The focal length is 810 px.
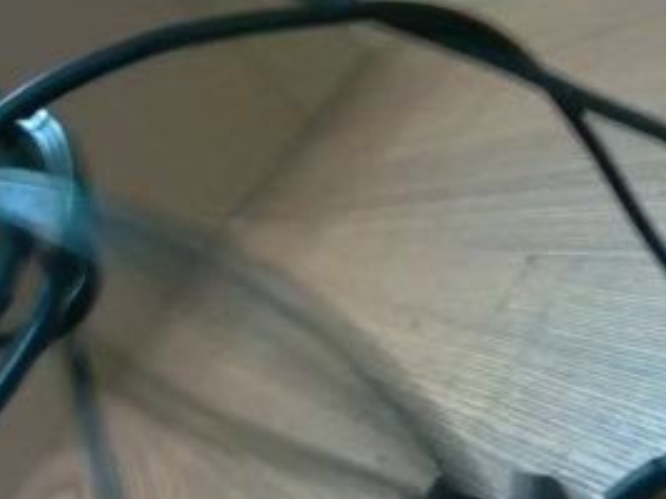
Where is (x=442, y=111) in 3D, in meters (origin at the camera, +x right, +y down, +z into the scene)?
(0.092, -0.115, 0.665)

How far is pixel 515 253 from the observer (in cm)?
43.4

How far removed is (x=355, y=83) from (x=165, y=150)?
227 millimetres

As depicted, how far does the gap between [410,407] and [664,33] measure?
0.27 m

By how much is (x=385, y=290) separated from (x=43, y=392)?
1.796 feet

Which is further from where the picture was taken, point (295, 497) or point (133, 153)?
point (133, 153)

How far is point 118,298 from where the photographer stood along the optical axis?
3.146ft

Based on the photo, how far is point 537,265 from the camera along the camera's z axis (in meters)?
0.41

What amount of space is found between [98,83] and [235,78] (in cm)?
14.7

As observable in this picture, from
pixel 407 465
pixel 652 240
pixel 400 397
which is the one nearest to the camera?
pixel 652 240

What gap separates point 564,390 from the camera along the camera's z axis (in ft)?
1.09

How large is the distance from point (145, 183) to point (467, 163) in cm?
50.2

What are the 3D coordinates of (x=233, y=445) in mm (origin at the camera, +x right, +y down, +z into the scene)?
(-62, 130, 568)

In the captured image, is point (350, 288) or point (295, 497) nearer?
point (295, 497)

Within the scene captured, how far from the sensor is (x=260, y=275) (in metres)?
0.76

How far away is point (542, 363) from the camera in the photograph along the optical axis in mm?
356

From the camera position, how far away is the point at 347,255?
0.63 metres

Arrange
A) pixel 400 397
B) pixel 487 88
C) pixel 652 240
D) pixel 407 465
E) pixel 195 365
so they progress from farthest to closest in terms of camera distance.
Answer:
pixel 195 365 → pixel 487 88 → pixel 400 397 → pixel 407 465 → pixel 652 240

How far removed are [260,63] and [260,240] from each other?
0.873 ft

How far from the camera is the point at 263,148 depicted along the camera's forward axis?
998 millimetres

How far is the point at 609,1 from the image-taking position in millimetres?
548

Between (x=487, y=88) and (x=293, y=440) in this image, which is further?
(x=487, y=88)

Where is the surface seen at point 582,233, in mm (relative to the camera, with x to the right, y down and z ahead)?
(125, -8, 393)
